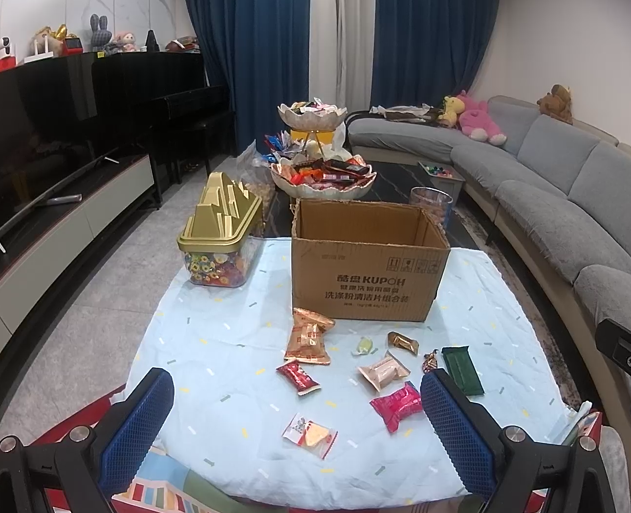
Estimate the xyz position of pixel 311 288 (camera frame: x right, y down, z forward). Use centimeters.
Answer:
(-0.7, 4.9, 45.7)

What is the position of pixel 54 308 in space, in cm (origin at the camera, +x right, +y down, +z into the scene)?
(-115.2, 20.1, 94.7)

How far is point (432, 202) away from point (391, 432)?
17.57 inches

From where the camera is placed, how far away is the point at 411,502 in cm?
24.6

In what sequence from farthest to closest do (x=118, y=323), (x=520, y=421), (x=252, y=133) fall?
1. (x=252, y=133)
2. (x=118, y=323)
3. (x=520, y=421)

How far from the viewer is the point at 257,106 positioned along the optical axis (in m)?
2.529

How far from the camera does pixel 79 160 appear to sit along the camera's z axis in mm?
1334

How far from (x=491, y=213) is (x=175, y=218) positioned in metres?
1.839

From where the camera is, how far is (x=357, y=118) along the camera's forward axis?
2258 millimetres

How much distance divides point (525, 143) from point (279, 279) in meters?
2.247

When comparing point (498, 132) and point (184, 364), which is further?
point (498, 132)

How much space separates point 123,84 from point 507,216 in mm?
2282

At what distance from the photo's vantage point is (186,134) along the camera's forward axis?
1984 millimetres

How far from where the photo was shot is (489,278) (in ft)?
1.971

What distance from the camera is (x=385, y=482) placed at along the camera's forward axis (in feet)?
0.892

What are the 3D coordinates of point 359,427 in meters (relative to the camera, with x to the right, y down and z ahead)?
(0.059, 0.216, 0.337)

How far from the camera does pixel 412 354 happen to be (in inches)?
17.21

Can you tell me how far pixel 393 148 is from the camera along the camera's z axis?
201.3cm

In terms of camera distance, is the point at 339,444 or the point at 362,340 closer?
the point at 339,444

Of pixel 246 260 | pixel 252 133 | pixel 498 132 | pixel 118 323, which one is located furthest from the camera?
pixel 252 133

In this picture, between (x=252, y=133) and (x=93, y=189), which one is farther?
(x=252, y=133)

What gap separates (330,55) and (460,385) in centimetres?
275.6

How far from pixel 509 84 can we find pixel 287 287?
10.264ft
